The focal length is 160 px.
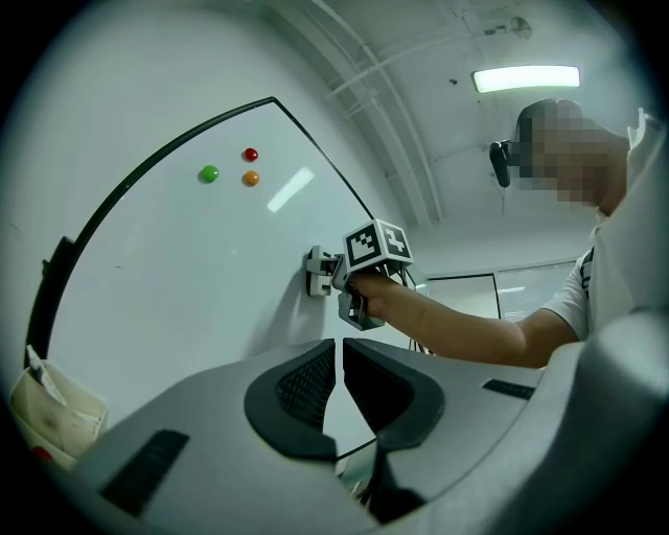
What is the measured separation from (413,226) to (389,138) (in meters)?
1.788

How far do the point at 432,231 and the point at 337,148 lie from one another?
7.466 feet

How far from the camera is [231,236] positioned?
0.778 feet

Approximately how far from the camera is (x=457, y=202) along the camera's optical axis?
2.215 meters

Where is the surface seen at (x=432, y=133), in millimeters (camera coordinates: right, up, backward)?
(1253, 1744, -1498)

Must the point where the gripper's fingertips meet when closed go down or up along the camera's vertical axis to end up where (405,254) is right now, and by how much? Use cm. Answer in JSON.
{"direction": "up", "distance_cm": 7.1}

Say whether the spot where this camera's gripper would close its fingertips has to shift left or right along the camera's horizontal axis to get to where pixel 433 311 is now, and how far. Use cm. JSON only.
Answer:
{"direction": "right", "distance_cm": 11.7}

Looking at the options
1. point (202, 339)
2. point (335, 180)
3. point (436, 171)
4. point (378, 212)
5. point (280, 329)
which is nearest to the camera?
point (202, 339)

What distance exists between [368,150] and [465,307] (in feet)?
8.064

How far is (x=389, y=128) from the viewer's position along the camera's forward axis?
1336 millimetres

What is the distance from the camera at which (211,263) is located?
0.686 feet

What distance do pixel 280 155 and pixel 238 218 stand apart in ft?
0.683

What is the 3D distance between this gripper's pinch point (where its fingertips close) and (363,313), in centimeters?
13.9

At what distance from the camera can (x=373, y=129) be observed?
161.5 centimetres

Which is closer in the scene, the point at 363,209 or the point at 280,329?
the point at 280,329

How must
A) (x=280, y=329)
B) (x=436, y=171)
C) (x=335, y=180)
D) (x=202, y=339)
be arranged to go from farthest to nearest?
(x=436, y=171) > (x=335, y=180) > (x=280, y=329) > (x=202, y=339)

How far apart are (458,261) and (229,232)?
9.194 ft

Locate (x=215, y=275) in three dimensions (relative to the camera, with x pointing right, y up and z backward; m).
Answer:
(-0.188, -0.014, -0.212)

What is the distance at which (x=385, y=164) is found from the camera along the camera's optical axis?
203.4 centimetres

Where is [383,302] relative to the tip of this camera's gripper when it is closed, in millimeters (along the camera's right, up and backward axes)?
(60, 1, -111)

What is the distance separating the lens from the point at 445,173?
75.29 inches

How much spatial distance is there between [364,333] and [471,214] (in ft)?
10.097

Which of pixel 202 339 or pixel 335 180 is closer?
pixel 202 339

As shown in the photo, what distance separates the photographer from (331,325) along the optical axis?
38.7 cm

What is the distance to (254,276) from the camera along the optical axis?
0.260 metres

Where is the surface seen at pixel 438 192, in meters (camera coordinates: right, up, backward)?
(1.701, 1.228, -2.215)
